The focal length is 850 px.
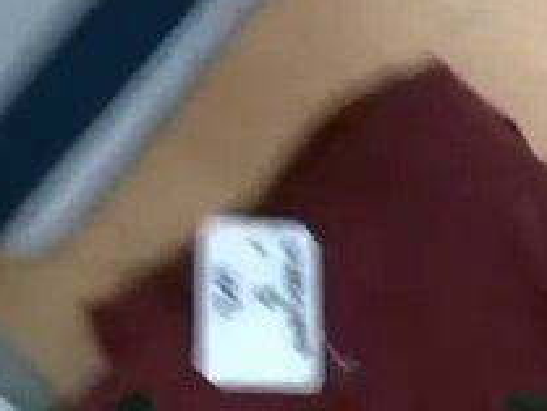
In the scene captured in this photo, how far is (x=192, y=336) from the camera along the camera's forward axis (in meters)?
0.26

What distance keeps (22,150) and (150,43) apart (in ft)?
0.17

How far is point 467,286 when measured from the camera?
0.867 feet

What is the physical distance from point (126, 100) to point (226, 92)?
0.06 metres

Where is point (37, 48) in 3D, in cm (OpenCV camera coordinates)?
(-5.4, -3.5, 19.4)

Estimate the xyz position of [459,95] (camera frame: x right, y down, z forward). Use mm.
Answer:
(61, -36, 287)

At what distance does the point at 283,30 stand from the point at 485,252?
4.24 inches

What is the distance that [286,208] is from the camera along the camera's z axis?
281 mm

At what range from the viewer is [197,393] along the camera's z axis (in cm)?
24.7

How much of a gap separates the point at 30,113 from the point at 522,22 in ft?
0.61

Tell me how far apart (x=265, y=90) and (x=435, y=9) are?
68 millimetres

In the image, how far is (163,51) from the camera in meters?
0.25

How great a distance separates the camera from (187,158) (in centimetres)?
29.2

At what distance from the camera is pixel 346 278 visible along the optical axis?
268 millimetres

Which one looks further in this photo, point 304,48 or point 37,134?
point 304,48

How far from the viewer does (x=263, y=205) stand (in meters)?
0.28

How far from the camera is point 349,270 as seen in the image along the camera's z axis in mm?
269

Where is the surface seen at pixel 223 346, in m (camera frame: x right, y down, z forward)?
(-0.015, 0.043, 0.252)

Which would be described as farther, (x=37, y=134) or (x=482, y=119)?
(x=482, y=119)

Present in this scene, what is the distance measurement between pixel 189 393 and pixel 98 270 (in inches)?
2.27
